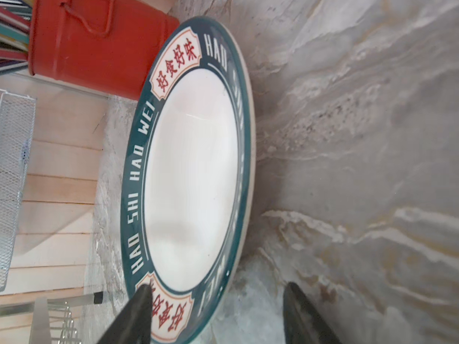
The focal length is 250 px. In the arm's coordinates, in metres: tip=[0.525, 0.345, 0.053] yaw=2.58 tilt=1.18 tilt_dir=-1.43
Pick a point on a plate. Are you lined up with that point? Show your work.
Plate: at (187, 179)
Going straight down, the gripper lands at: (213, 297)
Gap right in the image ≈ -0.066 m
Gap up in the image ≈ 0.058 m
Image right, in the arm's axes = (cos(yaw), sin(yaw)) = (cos(2.58), sin(2.58)) = (-0.846, 0.533)
Image up, in the arm's axes = (-sin(yaw), cos(yaw)) = (-0.533, -0.846)
Move = gap right × image right + gap up × image up = -0.066 × (-0.846, 0.533) + 0.058 × (-0.533, -0.846) = (0.025, -0.084) m
Goal = tip + move = (0.525, 0.345) + (0.025, -0.084) = (0.550, 0.261) m
Length of the move = √(0.025² + (-0.084)²) = 0.088 m
Lined up (within 0.02 m)? 0.088 ≥ 0.02, so no
